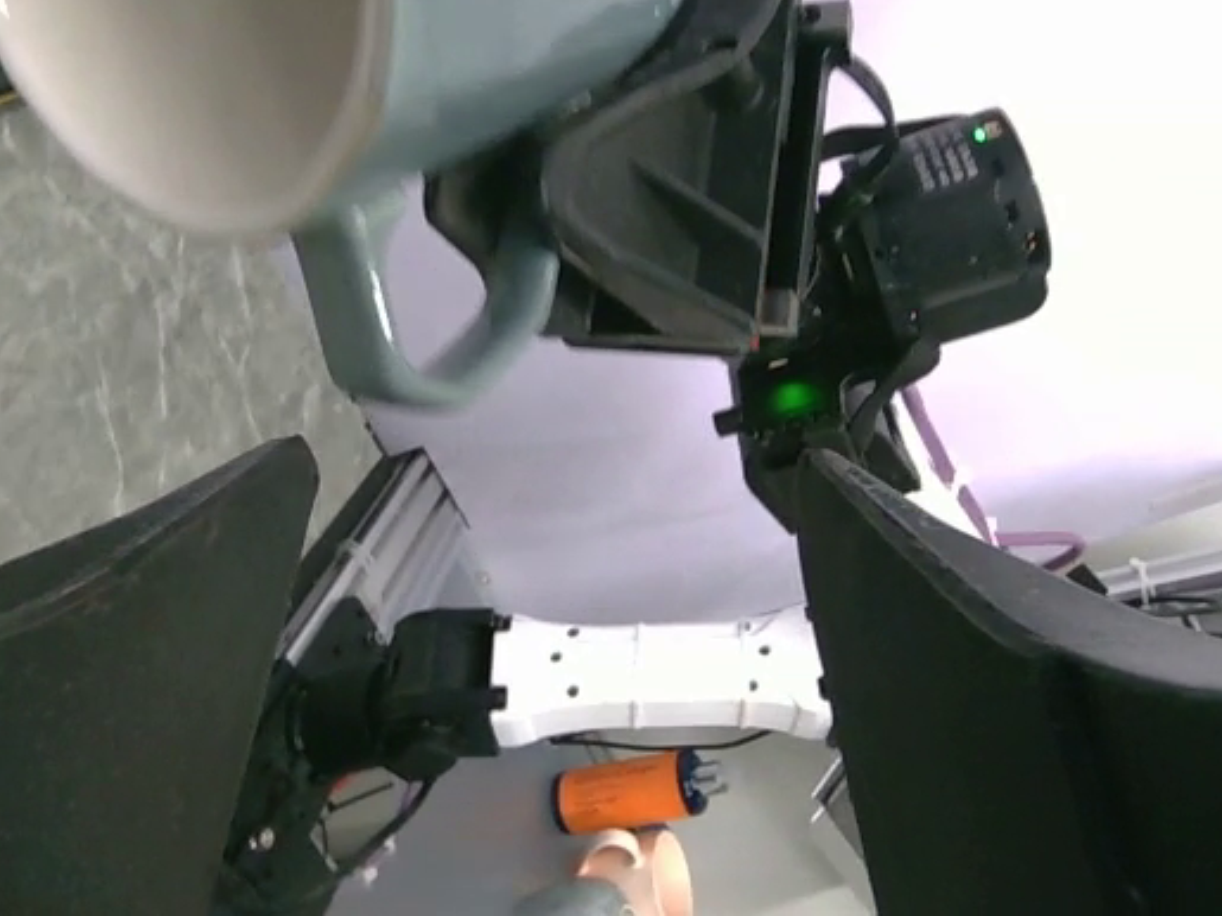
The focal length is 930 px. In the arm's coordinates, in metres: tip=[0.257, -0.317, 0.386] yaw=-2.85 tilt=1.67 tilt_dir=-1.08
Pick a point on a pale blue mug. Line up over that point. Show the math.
Pale blue mug: at (274, 1)
Spot straight below the gripper: left of the image
Offset right in the image ≈ -0.078 m, ignoring height (the point only appears right of the landing spot because of the viewpoint)
Offset up in the image ≈ 0.009 m
Image right, in the arm's axes = (cos(yaw), sin(yaw)) = (cos(-2.85), sin(-2.85)) = (-0.958, -0.287)
Image up, in the arm's axes = (-sin(yaw), cos(yaw)) = (0.287, -0.958)
Move = offset right * image right + offset up * image up = -0.078 * (-0.958, -0.287) + 0.009 * (0.287, -0.958) = (0.077, 0.014) m
Goal = tip + move = (0.257, -0.317) + (0.077, 0.014) = (0.334, -0.303) m
Distance to move = sqrt(0.077^2 + 0.014^2) = 0.078 m
Lined up before the move (within 0.02 m)? 0.078 >= 0.02, so no
